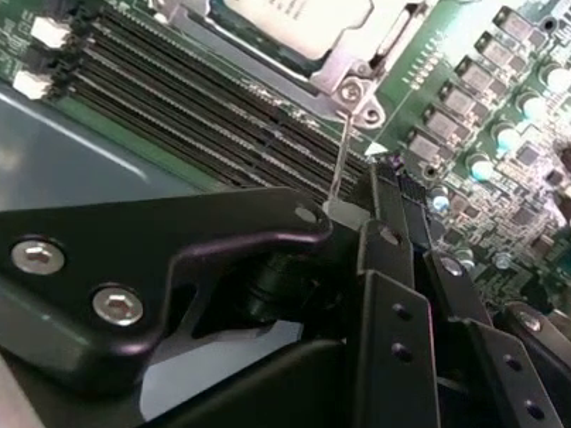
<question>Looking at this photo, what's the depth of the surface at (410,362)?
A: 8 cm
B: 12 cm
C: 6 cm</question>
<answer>A</answer>
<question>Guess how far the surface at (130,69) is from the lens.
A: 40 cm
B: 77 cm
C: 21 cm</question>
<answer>C</answer>
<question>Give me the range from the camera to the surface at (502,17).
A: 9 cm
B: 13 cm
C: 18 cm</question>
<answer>C</answer>
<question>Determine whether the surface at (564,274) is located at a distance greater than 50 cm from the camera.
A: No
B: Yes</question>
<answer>A</answer>
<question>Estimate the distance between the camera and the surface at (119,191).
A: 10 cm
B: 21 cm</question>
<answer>B</answer>
